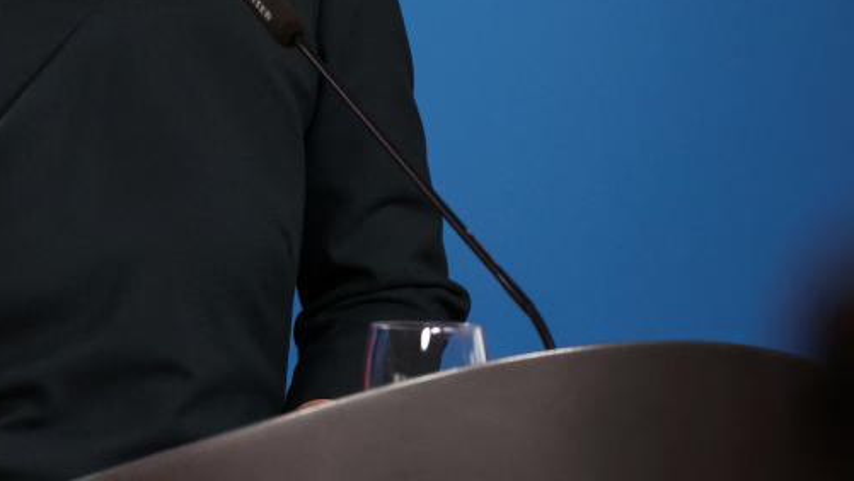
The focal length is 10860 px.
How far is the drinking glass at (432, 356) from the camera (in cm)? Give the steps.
Endpoints: (366, 359), (483, 331)
Actual size ≈ 6.3 cm
Size in pixels = √((483 - 366)² + (359 - 331)²) = 120 px
Depth = focal length · actual size / size in pixels = 10860 · 6.3 / 120 = 570.1 cm
